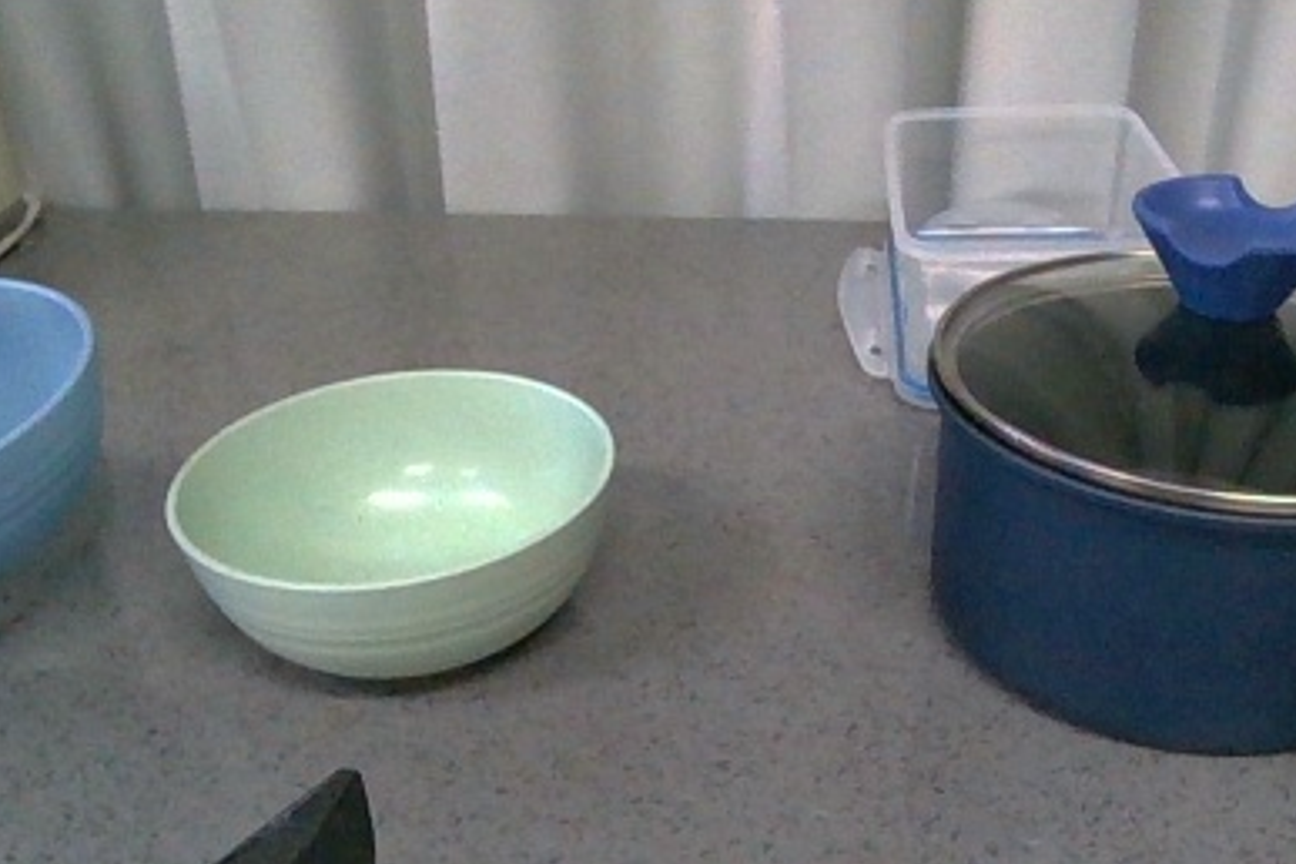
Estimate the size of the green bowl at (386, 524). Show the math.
Real size: about 12.4 cm
Opposite edges: (169, 525), (601, 525)
Size in pixels = 601 - 169 = 432 px
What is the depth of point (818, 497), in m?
0.501
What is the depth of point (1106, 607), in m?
0.358
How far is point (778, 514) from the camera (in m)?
0.492
